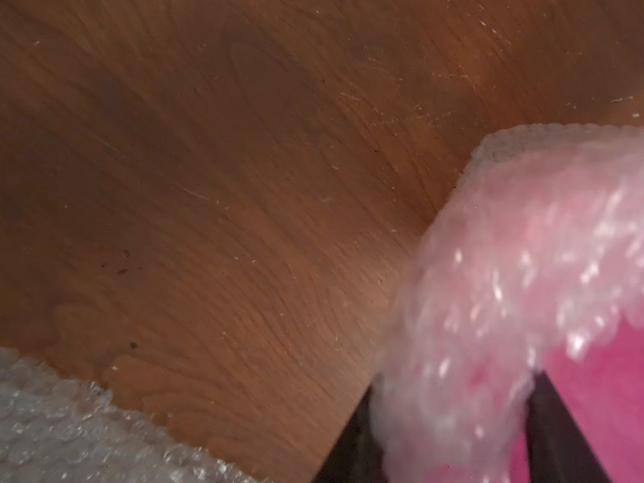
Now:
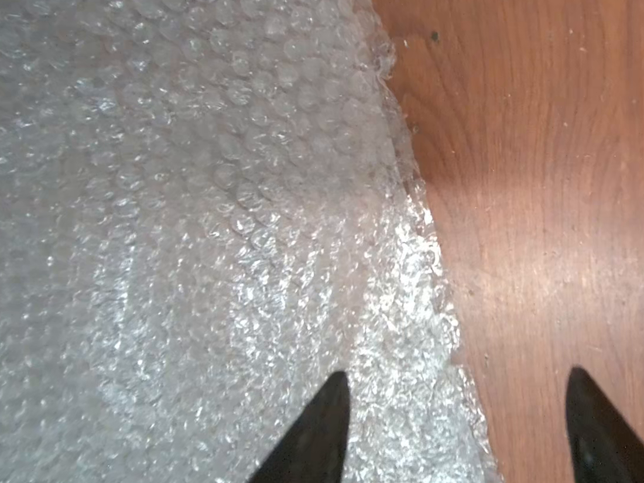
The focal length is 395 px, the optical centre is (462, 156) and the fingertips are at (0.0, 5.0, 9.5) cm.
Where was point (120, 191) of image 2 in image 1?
out of view
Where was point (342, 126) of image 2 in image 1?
[102, 471]
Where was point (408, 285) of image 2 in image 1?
out of view
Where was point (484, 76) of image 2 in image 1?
[195, 337]
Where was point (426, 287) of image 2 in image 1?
out of view
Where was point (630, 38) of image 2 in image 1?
[282, 227]
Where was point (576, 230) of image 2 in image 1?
[346, 367]
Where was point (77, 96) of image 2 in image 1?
out of view
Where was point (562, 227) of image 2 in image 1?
[335, 375]
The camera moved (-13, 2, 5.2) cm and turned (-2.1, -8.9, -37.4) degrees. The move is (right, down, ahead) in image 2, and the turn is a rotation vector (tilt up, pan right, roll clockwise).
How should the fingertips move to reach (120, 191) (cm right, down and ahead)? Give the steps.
Same point in image 1: out of view, so can't triangulate
Depth by eye ~ 15.2 cm
Right of the camera = (x - centre x) * depth / focal length = (120 - 462) * 15.2 / 395 = -13.2 cm
Down from the camera = (y - centre y) * depth / focal length = (191 - 156) * 15.2 / 395 = 1.3 cm
Offset = (right, down, depth) - fingertips = (-13.2, 1.3, 15.2) - (0.0, 5.0, 9.5) = (-13.2, -3.7, 5.7) cm
Between the fingers? no
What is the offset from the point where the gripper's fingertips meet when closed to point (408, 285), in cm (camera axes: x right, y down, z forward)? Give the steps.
Same point in image 1: out of view, so can't triangulate
Depth by eye ~ 17.0 cm
Right of the camera ~ -2.3 cm
Down from the camera ~ 5.2 cm
Offset = (right, down, depth) - fingertips = (-2.3, 5.2, 17.0) - (0.0, 5.0, 9.5) = (-2.3, 0.2, 7.5) cm
Between the fingers? no
